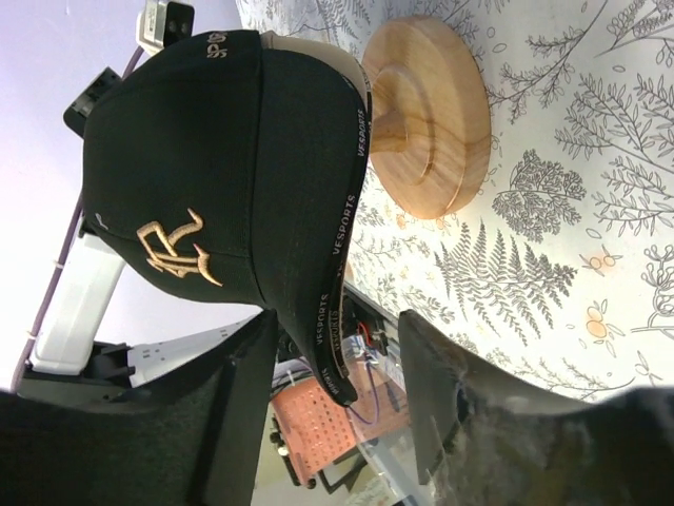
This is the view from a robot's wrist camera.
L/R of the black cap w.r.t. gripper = left
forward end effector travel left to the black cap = 0.11 m
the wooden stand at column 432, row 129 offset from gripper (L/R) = right 0.06 m
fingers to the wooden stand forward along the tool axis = 0.17 m
